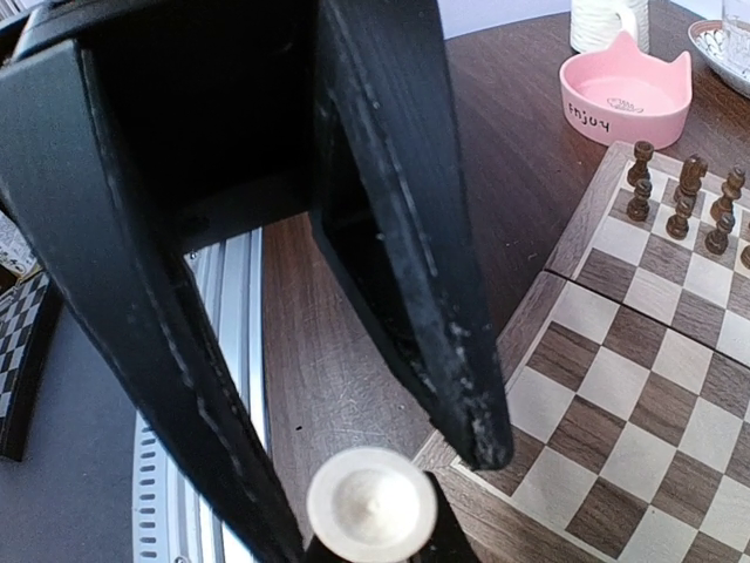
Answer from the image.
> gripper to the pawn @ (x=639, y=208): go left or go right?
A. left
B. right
B
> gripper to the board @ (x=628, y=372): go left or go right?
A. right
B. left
A
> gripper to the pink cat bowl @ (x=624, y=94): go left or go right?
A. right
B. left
A
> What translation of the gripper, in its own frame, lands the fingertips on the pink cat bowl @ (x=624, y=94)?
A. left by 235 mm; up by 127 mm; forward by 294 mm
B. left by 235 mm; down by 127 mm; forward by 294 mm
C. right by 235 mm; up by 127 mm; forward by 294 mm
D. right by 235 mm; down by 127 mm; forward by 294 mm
C
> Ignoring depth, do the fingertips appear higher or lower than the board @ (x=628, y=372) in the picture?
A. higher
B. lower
B
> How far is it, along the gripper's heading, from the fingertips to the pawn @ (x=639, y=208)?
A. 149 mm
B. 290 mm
A
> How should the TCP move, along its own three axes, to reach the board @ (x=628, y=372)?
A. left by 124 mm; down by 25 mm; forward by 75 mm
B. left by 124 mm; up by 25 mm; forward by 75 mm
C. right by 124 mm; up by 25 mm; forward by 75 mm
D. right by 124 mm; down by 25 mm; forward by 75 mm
D
